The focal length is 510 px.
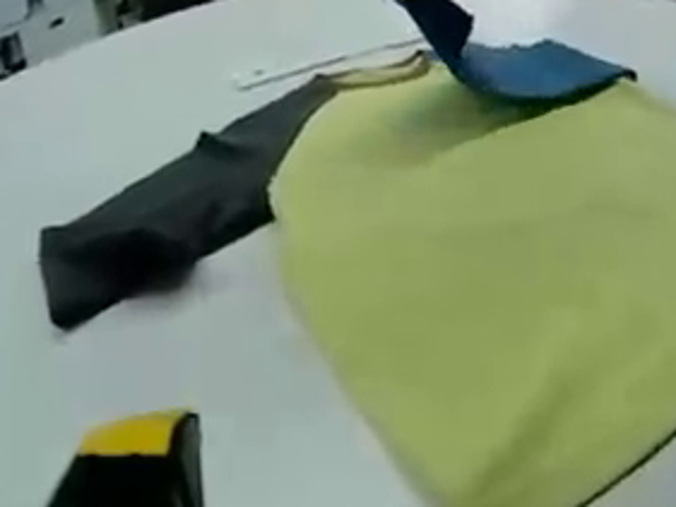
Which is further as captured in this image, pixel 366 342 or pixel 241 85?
pixel 241 85

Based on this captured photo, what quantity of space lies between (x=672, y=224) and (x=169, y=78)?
1.946ft

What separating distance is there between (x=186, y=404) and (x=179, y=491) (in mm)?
151

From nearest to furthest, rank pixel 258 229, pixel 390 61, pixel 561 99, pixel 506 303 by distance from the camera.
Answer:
pixel 506 303
pixel 258 229
pixel 561 99
pixel 390 61

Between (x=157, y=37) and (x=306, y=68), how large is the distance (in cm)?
44.9

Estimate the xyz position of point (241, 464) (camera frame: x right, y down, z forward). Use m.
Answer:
(-0.046, 0.089, 0.201)

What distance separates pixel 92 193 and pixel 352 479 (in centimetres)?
33.9

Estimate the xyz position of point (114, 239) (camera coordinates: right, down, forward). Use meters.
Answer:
(-0.140, -0.006, 0.292)

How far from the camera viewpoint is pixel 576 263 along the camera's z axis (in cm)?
24.8

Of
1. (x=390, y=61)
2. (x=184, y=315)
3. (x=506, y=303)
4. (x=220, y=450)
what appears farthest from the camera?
(x=390, y=61)

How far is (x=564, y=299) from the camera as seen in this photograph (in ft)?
0.759

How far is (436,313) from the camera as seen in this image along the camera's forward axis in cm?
24.2

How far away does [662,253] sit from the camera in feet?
0.781

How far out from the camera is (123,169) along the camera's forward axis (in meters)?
0.430

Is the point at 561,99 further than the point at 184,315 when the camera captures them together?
Yes

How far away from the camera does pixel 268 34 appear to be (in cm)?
69.2

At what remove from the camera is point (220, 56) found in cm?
64.7

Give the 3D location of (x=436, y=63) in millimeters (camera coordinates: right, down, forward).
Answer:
(95, -195, 489)

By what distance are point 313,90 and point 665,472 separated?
432mm

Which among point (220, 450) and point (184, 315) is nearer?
point (220, 450)

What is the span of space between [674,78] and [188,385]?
51.8 centimetres

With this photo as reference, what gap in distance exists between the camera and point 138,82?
626 millimetres

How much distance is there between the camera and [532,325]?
0.223m
